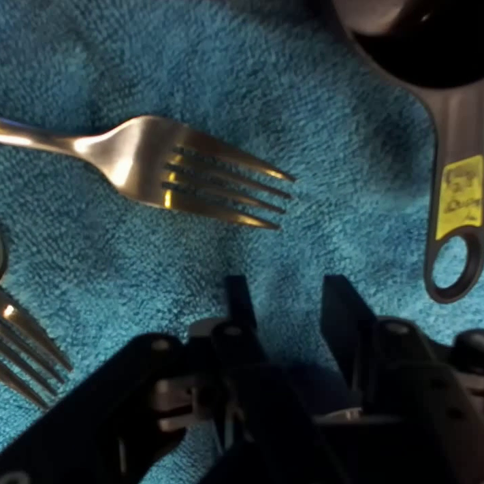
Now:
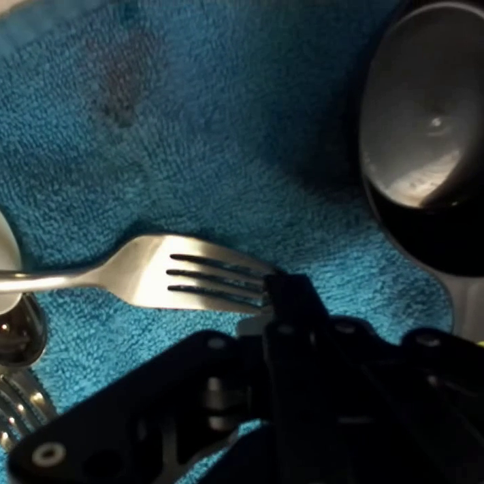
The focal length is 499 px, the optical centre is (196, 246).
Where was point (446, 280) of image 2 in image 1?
[425, 96]
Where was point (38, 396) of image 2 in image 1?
[12, 310]
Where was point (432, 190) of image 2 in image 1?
[396, 12]
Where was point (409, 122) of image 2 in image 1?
out of view
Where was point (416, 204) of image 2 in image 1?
[382, 29]
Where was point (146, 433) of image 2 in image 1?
on the gripper
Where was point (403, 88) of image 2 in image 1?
out of view
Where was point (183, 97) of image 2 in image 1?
out of view
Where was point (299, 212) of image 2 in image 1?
[262, 58]
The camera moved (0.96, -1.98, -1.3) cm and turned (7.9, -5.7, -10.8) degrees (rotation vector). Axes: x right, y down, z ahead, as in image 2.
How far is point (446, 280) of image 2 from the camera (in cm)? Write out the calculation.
Match in image 1: (425, 96)
Lens distortion: small
Without the rotation = (425, 96) rotated by (-7.9, 5.7, 10.8) degrees = (500, 213)
Disparity in y = 213 − 280 = -67 px
Pixels from centre = 213 − 246 = -33 px
Depth = (focal length × move down − pixels from centre × move ahead) / disparity = (499 × (-1.98) − (-33) × (-1.3)) / (-67) = (-988.02 − 42.9) / (-67) = -1030.92 / (-67) = 15.4 cm
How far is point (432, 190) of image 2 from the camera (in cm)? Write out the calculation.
Match in image 1: (396, 12)
Lens distortion: small
Without the rotation = (396, 12) rotated by (-7.9, 5.7, 10.8) degrees = (479, 127)
Disparity in y = 127 − 190 = -63 px
Pixels from centre = 127 − 246 = -119 px
Depth = (focal length × move down − pixels from centre × move ahead) / disparity = (499 × (-1.98) − (-119) × (-1.3)) / (-63) = (-988.02 − 154.7) / (-63) = -1142.72 / (-63) = 18.1 cm
